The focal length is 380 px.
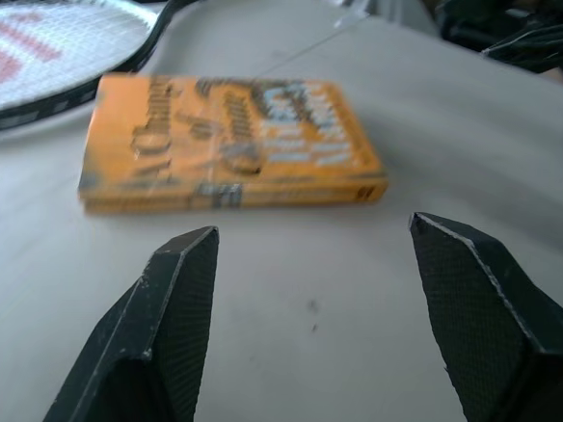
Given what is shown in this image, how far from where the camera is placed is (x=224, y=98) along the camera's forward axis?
317 mm

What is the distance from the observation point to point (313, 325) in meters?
0.20

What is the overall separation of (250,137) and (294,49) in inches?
9.69

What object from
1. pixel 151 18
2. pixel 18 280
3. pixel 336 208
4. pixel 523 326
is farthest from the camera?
pixel 151 18

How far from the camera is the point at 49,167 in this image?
0.27m

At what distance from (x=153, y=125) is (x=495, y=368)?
0.26 meters

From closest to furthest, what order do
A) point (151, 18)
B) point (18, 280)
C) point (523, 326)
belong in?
1. point (523, 326)
2. point (18, 280)
3. point (151, 18)

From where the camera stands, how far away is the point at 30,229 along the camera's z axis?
0.22 metres

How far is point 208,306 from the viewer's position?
0.294 ft

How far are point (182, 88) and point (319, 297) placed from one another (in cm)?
21.0

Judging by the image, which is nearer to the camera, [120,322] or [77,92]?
[120,322]

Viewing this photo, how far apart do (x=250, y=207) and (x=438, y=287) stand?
0.19 metres

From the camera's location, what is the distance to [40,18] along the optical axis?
16.34 inches

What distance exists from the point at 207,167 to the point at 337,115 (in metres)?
0.14

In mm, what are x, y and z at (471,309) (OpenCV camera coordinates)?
(36, 19, 72)

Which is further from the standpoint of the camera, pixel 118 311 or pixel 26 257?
pixel 26 257

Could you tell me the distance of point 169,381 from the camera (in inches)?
2.49

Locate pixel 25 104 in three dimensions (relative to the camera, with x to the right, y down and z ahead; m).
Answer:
(-0.196, -0.082, 0.288)

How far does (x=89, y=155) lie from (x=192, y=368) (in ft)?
0.70

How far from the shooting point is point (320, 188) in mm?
263

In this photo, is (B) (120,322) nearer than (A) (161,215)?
Yes

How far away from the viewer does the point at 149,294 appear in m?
0.07

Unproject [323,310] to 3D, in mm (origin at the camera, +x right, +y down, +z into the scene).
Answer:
(23, 54, 206)
